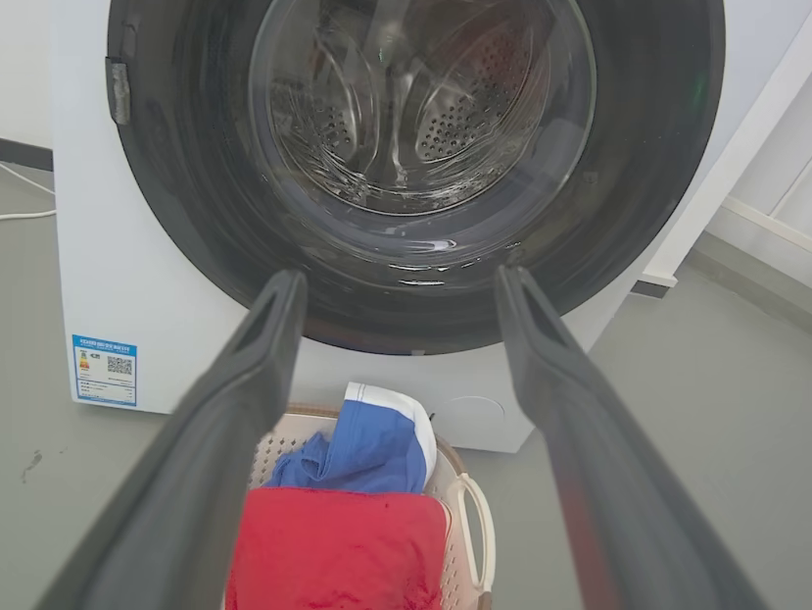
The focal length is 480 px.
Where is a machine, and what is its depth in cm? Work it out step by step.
Pixel: (389, 102)
Opposite edges: (56, 180), (691, 180)
Size in pixels = 691 - 56 = 635 px
True size ~ 57.2 cm
Distance from the camera = focal length * true size / size in pixels = 480 * 57.2 / 635 = 43.2 cm
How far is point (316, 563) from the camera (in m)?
0.437
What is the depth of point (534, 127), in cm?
47.8
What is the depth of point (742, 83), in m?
0.434
